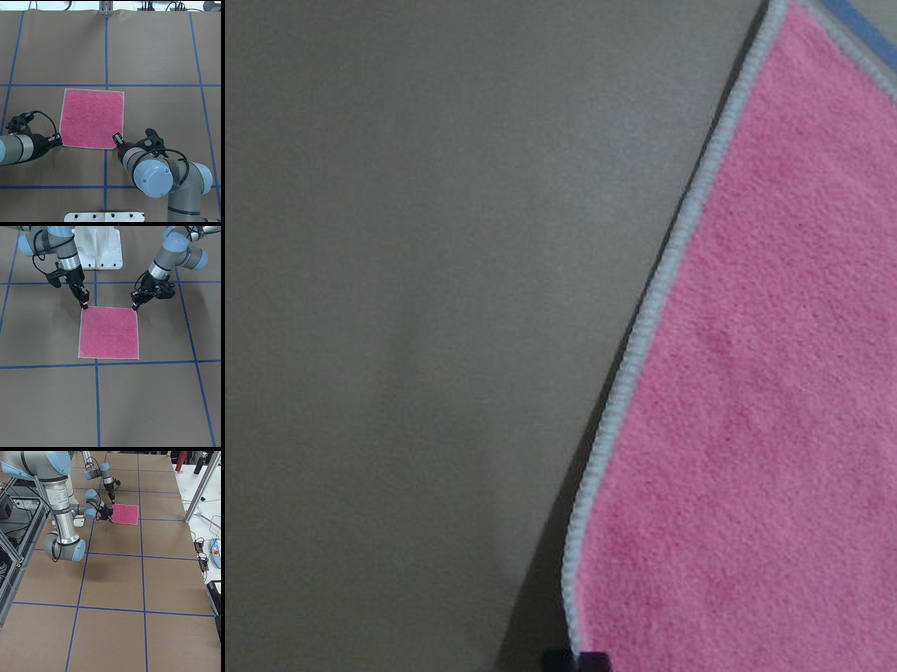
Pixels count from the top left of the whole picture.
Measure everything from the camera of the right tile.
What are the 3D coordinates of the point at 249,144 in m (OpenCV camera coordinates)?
(-0.070, -0.043, 0.143)

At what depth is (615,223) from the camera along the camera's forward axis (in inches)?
7.41

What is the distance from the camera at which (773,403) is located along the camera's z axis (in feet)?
0.671

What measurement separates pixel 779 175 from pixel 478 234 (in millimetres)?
108

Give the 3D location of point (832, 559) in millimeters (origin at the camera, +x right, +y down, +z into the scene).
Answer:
(85, 71, 209)

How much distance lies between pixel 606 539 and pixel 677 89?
136mm

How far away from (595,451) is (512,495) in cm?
2.6

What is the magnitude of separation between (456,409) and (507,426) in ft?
0.047

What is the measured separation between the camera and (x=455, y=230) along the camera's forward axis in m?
0.165

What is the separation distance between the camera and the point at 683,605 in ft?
0.585

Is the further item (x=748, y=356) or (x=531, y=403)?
(x=748, y=356)

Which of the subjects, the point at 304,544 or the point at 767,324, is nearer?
the point at 304,544

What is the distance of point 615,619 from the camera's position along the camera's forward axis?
17.0 centimetres

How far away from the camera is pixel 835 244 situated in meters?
0.224

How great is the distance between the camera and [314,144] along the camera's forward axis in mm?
150

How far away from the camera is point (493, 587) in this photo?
0.161m
